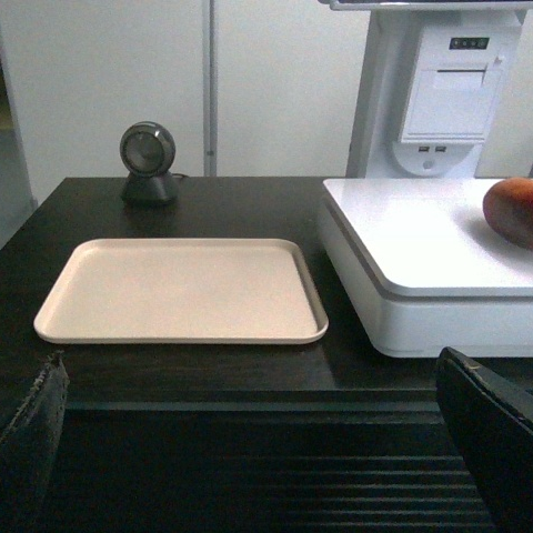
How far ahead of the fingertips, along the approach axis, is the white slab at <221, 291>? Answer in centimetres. 36.7 cm
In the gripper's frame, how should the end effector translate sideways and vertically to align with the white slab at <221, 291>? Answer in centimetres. right: 0.9 cm, down: 21.3 cm
